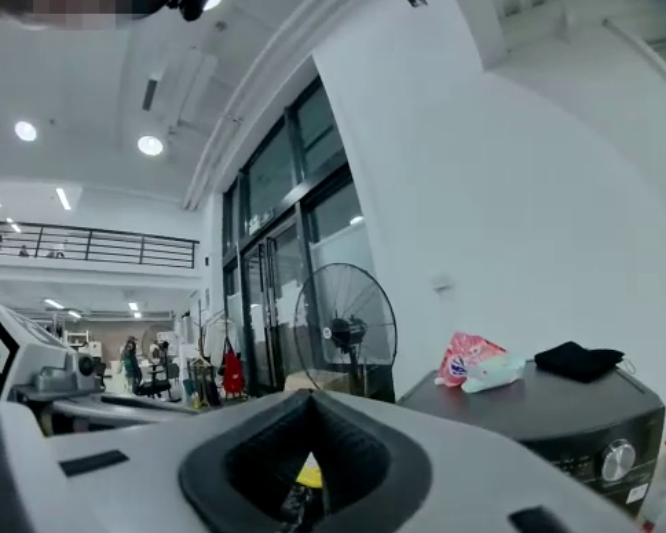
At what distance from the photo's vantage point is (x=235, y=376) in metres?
2.543

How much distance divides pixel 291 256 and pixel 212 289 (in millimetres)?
2204

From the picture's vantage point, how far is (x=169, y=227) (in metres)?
4.226

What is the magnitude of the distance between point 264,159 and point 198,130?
5.375ft

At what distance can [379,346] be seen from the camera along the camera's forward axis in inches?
49.50

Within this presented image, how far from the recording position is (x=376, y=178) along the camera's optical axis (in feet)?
4.710

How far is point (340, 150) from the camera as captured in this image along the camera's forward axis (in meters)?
2.062

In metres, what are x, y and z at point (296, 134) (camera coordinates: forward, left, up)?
(2.950, 0.519, 2.063)

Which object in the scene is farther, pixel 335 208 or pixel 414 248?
pixel 335 208

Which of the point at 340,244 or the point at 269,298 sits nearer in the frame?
the point at 340,244

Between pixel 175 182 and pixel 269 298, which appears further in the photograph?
pixel 175 182

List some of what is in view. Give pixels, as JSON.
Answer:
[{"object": "machine", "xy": [553, 412]}]

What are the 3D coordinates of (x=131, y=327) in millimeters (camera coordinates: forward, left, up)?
(3713, 5122, -1433)

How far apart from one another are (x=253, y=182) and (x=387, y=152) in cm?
311.0

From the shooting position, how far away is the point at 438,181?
3.773ft

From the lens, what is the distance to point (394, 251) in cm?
129.7

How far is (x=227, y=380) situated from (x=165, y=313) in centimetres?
369.9

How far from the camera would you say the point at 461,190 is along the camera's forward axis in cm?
105.8
